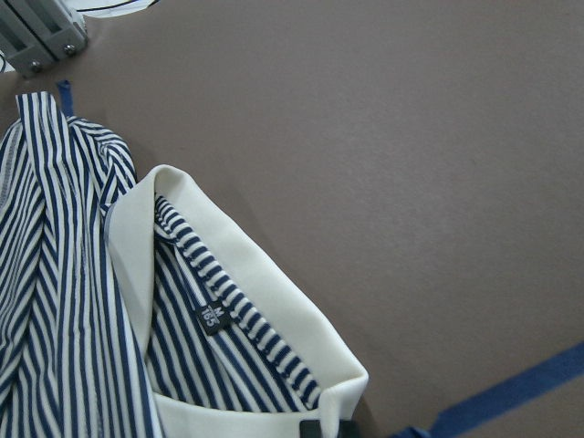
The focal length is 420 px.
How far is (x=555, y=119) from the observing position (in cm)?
21.8

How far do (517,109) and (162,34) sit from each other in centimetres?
28.4

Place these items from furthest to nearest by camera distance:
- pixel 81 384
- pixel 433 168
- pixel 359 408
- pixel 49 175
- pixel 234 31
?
pixel 234 31, pixel 49 175, pixel 433 168, pixel 81 384, pixel 359 408

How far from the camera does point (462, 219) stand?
0.662 feet

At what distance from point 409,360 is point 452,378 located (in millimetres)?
17

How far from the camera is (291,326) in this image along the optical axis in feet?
0.598

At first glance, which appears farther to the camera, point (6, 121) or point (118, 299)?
point (6, 121)

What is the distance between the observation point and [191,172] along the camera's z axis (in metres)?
0.265

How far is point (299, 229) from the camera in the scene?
222 millimetres

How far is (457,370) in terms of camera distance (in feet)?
0.550

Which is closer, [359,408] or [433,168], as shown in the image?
[359,408]

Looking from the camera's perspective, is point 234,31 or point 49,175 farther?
point 234,31

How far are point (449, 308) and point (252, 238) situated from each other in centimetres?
10.4

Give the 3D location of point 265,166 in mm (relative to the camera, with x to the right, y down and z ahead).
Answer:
(-16, -31, 252)

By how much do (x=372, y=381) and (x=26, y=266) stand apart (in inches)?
7.81

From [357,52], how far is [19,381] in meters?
0.272

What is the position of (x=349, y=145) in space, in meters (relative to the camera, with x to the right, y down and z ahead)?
(0.033, -0.042, 0.243)

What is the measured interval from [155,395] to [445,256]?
0.144 metres

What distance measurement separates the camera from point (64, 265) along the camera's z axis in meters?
0.233

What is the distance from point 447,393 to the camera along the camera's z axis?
6.45 inches

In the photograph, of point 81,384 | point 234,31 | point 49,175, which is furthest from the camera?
point 234,31

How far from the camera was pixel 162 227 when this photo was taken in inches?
8.85

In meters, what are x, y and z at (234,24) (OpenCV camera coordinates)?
(-0.047, -0.155, 0.339)
